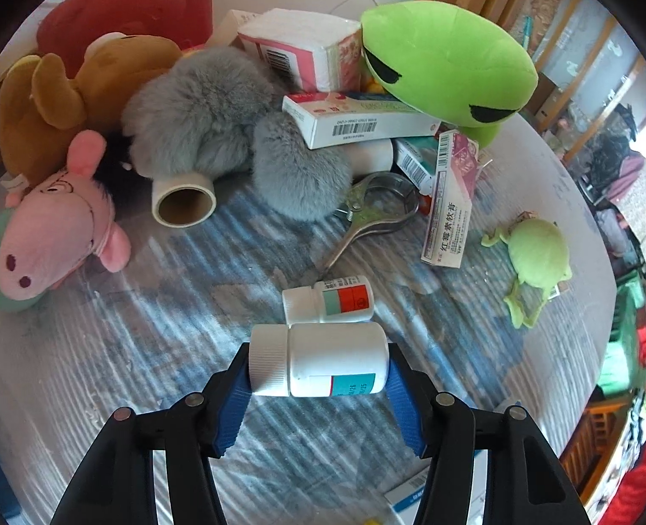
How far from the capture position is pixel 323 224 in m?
0.19

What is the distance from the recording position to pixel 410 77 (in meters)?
0.14

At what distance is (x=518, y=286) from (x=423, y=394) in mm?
194

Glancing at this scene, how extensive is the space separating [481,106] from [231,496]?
29.7cm

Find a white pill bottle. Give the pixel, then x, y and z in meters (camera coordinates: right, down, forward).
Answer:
(319, 359), at (-0.001, 0.038, 0.096)

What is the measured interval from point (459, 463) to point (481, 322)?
0.528 feet

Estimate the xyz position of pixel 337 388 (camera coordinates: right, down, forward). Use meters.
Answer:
(0.006, 0.051, 0.097)

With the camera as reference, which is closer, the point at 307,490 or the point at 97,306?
the point at 307,490

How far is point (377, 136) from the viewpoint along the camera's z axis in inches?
6.64

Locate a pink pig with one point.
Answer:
(59,232)

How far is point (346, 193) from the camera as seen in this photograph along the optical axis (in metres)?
0.17

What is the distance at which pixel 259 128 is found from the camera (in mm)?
143

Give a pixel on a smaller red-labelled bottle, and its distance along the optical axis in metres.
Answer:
[330, 304], 0.140 metres

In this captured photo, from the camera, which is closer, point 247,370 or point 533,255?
point 247,370

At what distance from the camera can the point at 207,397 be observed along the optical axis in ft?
0.24

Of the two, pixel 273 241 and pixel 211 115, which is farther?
pixel 273 241

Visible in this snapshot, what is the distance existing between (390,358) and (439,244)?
0.10 metres

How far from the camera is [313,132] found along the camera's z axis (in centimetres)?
14.0

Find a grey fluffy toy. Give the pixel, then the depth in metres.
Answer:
(199, 114), 0.118 metres

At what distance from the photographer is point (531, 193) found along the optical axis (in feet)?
0.89

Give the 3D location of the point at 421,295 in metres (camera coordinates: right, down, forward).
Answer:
(0.071, 0.023, 0.179)
